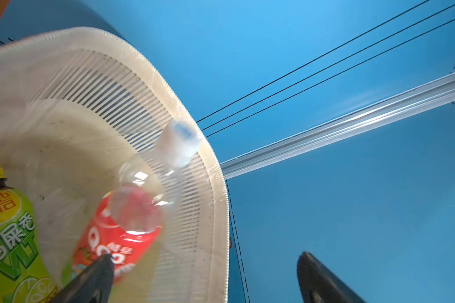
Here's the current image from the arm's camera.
Q1. Is the lime-label bottle at column 2, row 238 inside 0.15 m of the manipulator's finger tips? (Y/N)
A1. N.

